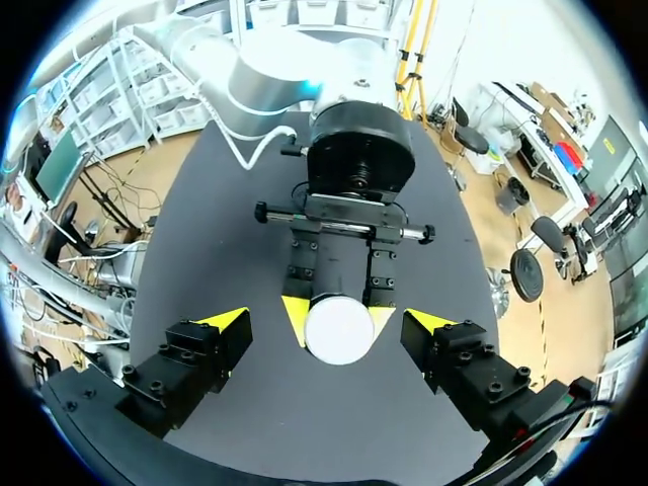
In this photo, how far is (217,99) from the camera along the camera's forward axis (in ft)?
0.75

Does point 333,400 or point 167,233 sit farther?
point 167,233

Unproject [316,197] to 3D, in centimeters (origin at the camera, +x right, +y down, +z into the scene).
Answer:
(-0.9, -3.1, 16.0)

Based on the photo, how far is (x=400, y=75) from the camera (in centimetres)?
115.4

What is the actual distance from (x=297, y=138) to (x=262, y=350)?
462 millimetres

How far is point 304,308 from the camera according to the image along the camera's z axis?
0.455 feet

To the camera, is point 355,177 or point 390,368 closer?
point 355,177

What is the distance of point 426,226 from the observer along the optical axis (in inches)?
6.60

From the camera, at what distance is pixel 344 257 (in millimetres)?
341

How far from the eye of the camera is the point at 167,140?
1.62 m

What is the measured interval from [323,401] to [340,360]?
210mm

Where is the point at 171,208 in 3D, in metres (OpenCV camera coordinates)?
(-0.340, -0.067, 0.367)

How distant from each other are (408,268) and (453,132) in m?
1.41

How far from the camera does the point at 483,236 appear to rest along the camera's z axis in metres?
1.34

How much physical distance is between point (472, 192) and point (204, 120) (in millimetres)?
2473

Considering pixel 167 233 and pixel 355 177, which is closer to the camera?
pixel 355 177

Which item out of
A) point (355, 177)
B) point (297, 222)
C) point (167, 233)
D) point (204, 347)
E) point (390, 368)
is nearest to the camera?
point (204, 347)

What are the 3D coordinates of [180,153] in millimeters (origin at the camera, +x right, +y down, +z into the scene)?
(-1367, -793, 1508)

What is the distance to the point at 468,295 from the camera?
31.6cm

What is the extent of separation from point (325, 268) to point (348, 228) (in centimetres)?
17.6

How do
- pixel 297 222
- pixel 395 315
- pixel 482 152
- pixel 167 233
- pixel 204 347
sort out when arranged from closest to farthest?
pixel 204 347
pixel 297 222
pixel 395 315
pixel 167 233
pixel 482 152

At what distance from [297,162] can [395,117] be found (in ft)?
1.18

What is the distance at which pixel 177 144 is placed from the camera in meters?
1.57
